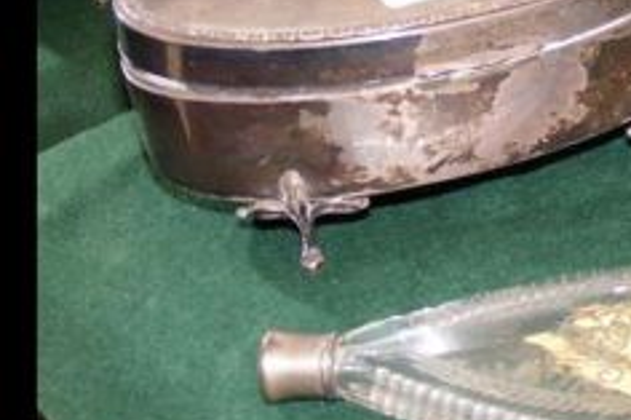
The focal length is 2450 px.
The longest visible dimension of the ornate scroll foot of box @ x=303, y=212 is 3.3 centimetres.
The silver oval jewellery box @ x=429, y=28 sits 63.5 centimetres from the camera.
